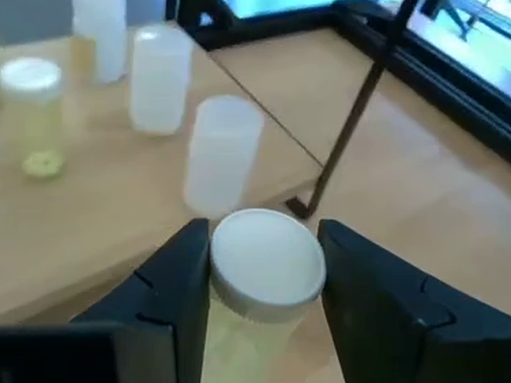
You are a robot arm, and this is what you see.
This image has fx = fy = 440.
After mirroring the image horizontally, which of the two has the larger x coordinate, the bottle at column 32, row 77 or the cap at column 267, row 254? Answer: The bottle.
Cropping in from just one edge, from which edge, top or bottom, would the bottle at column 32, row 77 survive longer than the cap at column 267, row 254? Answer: Bottom.
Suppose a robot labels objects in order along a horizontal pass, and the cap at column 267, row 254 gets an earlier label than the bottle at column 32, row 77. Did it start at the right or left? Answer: Right.
